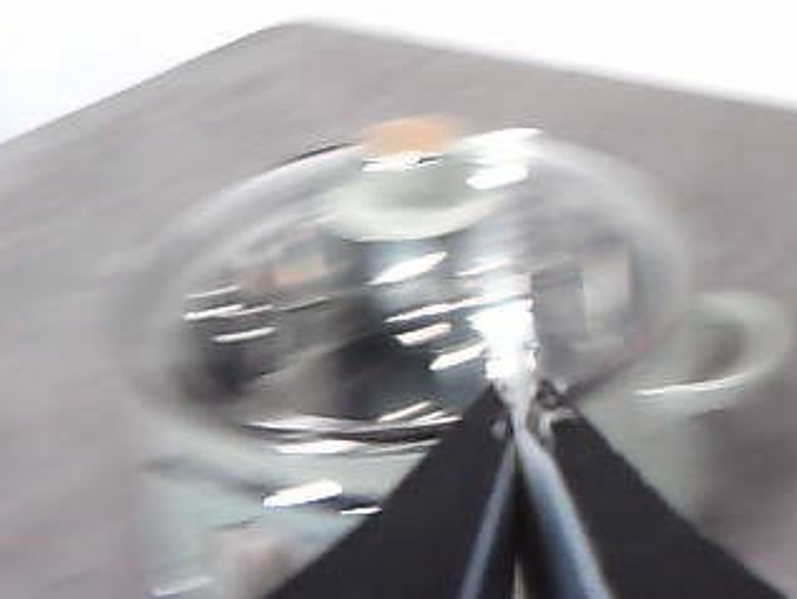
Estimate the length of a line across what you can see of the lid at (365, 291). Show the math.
True size ≈ 23.0 cm
Edges: (132, 360), (658, 205)
Apparent size = √((658 - 132)² + (360 - 205)²) = 548 px
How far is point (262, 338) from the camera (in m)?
0.516
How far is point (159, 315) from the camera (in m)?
0.478
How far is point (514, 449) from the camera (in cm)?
11.1
